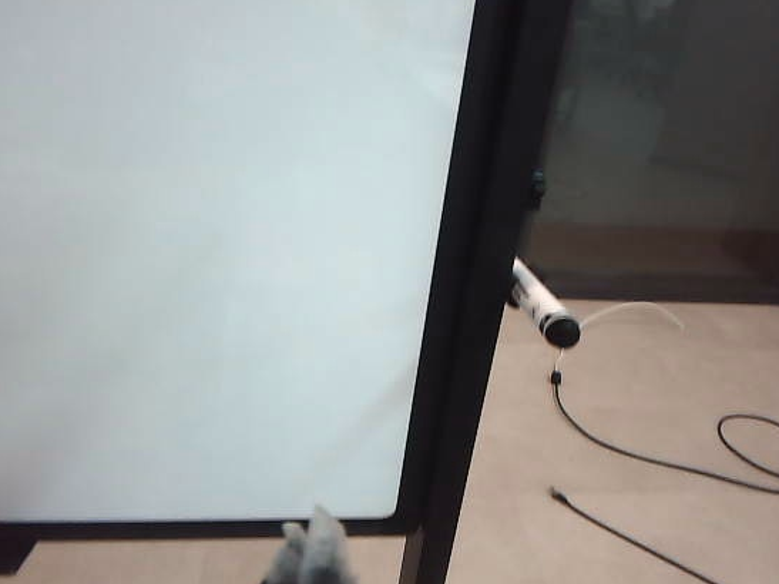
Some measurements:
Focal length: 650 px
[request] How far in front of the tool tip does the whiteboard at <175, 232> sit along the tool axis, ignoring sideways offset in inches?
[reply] 8.3 inches.
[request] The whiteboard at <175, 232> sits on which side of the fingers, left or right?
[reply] Left.
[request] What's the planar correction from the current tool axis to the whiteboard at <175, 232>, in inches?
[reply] 3.4 inches left, then 1.9 inches down.
